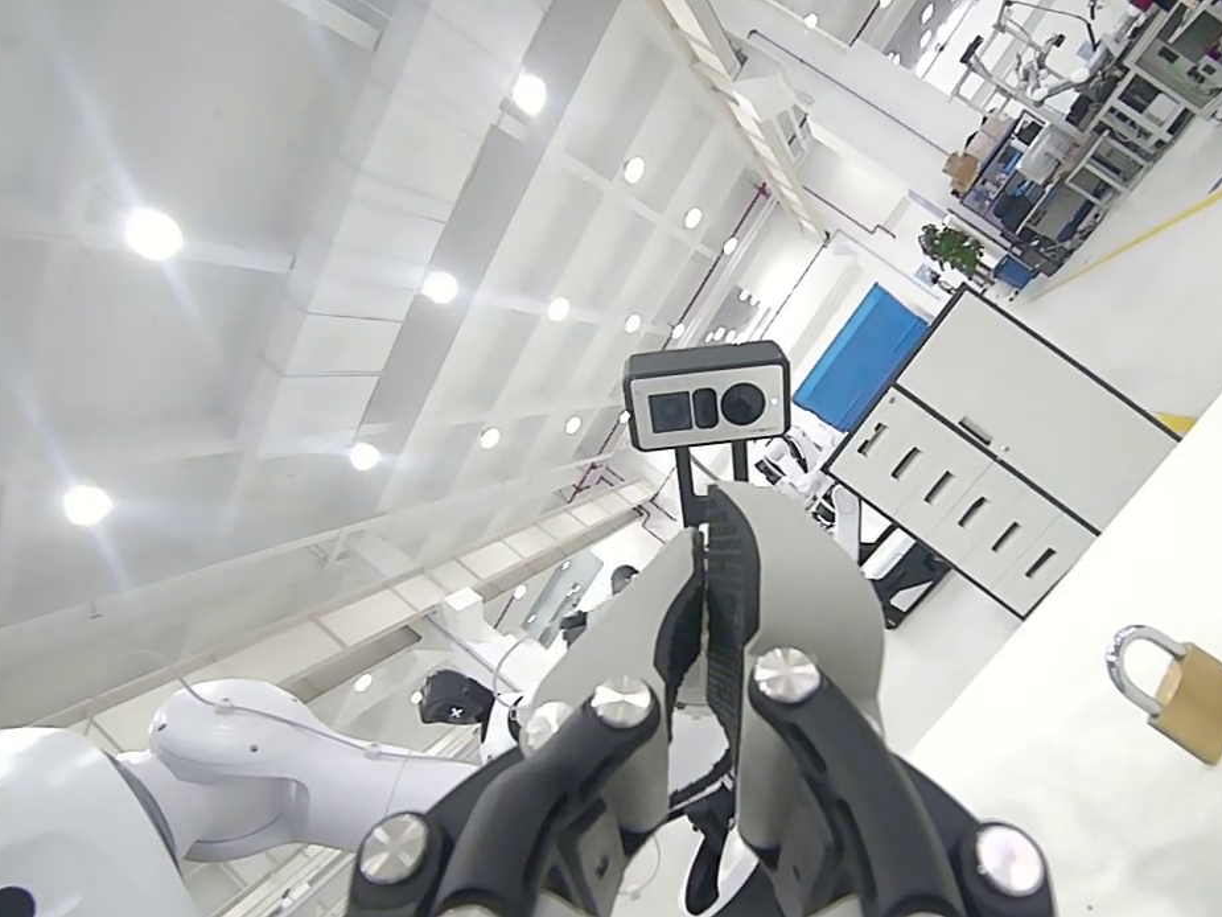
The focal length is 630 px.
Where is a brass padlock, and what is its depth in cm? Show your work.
Location: (1198, 702)
Edges: (1150, 723), (1200, 649)
Span in the image = sqrt((1200 - 1150)^2 + (723 - 649)^2) = 89 px
True span ≈ 4.2 cm
Depth = focal length * true span / span in the image = 630 * 4.2 / 89 = 29.7 cm
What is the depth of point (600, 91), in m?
4.811
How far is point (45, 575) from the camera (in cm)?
346.4
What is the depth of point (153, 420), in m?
3.542
